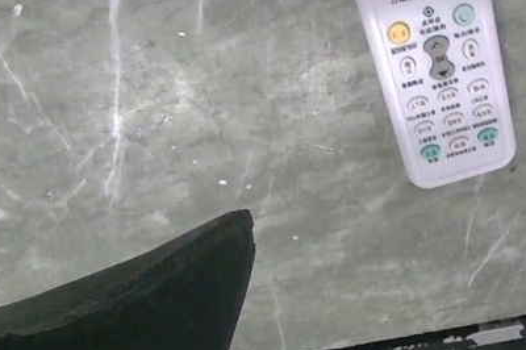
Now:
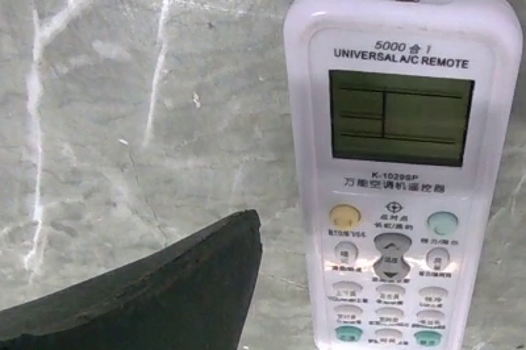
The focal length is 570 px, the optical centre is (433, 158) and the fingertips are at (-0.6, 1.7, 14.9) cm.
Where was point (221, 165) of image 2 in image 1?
[256, 37]
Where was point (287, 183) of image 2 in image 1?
[306, 42]
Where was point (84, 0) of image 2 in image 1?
out of view
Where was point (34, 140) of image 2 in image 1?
[114, 50]
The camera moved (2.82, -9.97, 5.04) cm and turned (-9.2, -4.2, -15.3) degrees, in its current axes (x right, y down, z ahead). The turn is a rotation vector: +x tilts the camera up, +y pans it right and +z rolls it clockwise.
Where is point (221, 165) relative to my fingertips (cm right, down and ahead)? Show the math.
Match in image 1: (256, 37)
Lens distortion: small
Without the rotation = (256, 37) rotated by (9.2, 4.2, 15.3) degrees = (344, -98)
Shift in y = -98 - 165 = -263 px
Pixels from centre = -98 - 158 = -256 px
Depth = (focal length * move down - pixels from centre * move ahead) / shift = (570 * (-9.97) - (-256) * 5.04) / (-263) = (-5682.9 - (-1290.24)) / (-263) = -4392.66 / (-263) = 16.7 cm
Right of the camera = (x - centre x) * depth / focal length = (221 - 433) * 16.7 / 570 = -6.2 cm
Down from the camera = (y - centre y) * depth / focal length = (165 - 158) * 16.7 / 570 = 0.2 cm
Offset = (right, down, depth) - fingertips = (-6.2, 0.2, 16.7) - (-0.6, 1.7, 14.9) = (-5.6, -1.5, 1.8) cm
If I closed now, would that point be between the fingertips? no
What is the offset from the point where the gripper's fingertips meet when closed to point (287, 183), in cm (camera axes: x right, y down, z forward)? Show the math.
Match in image 1: (306, 42)
Lens distortion: small
Without the rotation = (306, 42) rotated by (9.2, 4.2, 15.3) degrees = (392, -80)
Shift in y = -80 - 183 = -263 px
Pixels from centre = -80 - 158 = -238 px
Depth = (focal length * move down - pixels from centre * move ahead) / shift = (570 * (-9.97) - (-238) * 5.04) / (-263) = (-5682.9 - (-1199.52)) / (-263) = -4483.38 / (-263) = 17.0 cm
Right of the camera = (x - centre x) * depth / focal length = (287 - 433) * 17.0 / 570 = -4.4 cm
Down from the camera = (y - centre y) * depth / focal length = (183 - 158) * 17.0 / 570 = 0.7 cm
Offset = (right, down, depth) - fingertips = (-4.4, 0.7, 17.0) - (-0.6, 1.7, 14.9) = (-3.8, -1.0, 2.1) cm
If I closed now, would that point be between the fingertips? no
